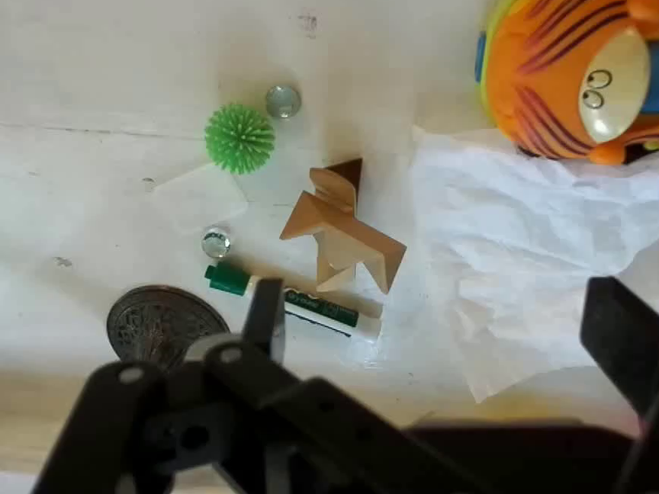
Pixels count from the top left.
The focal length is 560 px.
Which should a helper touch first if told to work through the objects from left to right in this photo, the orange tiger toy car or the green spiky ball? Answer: the green spiky ball
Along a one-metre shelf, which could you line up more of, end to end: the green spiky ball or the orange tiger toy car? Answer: the green spiky ball
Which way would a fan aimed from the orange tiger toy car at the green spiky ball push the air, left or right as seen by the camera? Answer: left
